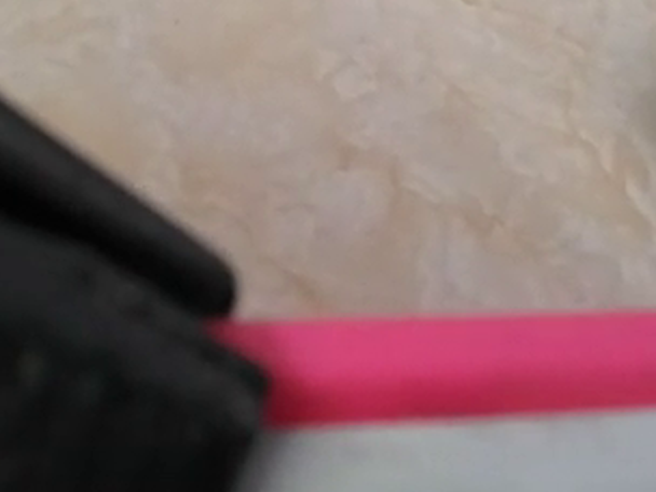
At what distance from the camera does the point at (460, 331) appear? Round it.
7 centimetres
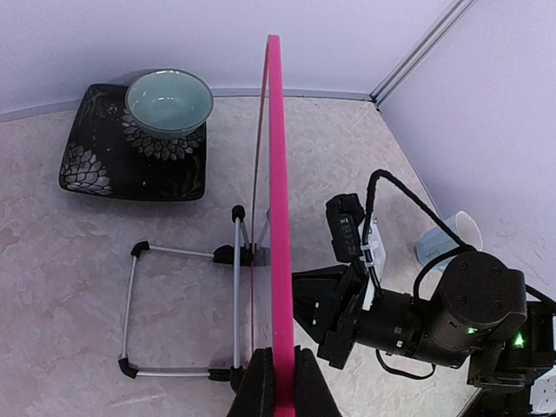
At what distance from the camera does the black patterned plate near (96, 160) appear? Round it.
36 centimetres
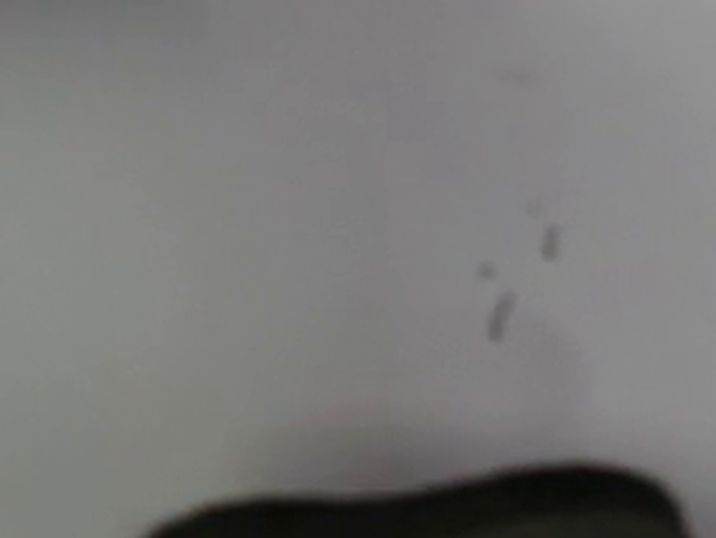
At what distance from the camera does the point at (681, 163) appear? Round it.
11 centimetres
